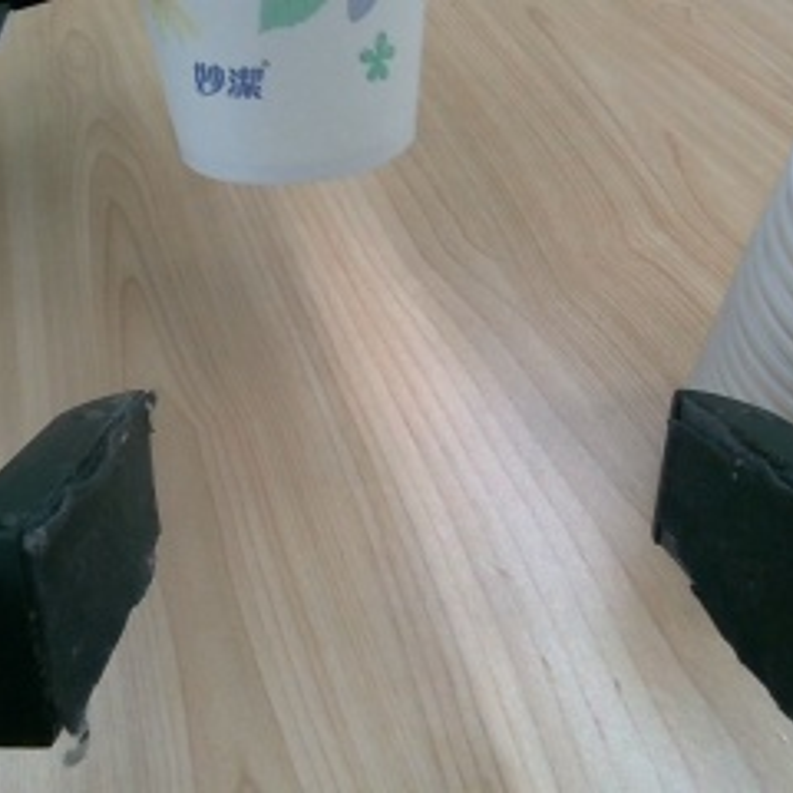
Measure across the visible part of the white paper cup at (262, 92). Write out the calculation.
True size ≈ 5.1 cm
Opposite edges: (166, 92), (417, 92)
Size in the image = 417 - 166 = 251 px
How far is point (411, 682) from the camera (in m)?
0.18
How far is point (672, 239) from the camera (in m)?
0.26
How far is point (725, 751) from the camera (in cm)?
16.6
